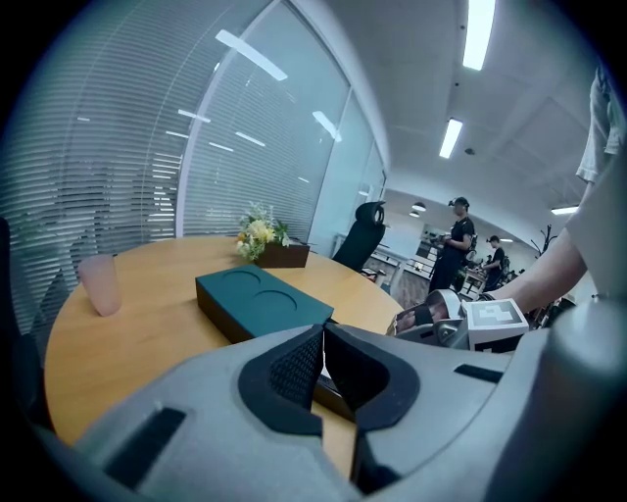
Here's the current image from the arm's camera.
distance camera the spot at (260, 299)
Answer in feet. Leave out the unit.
0.8
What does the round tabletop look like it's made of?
It looks like it is made of light-coloured wood or a wood-effect laminate.
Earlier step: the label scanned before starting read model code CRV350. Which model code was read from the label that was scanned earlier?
The model code read from the label was CRV350.
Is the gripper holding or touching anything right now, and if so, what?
Possibly the dark green box
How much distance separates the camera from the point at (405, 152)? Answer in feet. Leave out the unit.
9.4
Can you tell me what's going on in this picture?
A gripper reaches over a round table with a dark green box, a cup and some flowers on it, in an office with blinds behind glass walls and people in dark clothes in the background.
